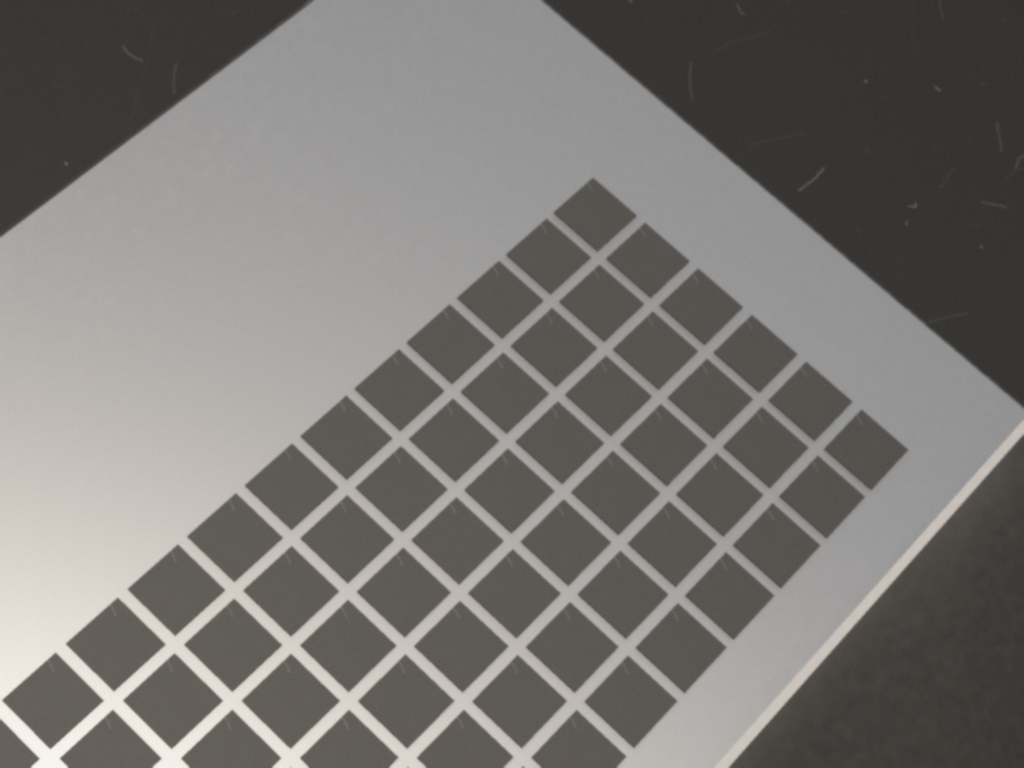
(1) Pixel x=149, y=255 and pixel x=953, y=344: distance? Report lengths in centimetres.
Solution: 21.9 cm
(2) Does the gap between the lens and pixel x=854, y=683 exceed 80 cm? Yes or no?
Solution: no
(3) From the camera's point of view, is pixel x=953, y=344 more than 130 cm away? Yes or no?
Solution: no
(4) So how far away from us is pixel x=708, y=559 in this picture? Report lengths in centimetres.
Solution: 48.4 cm
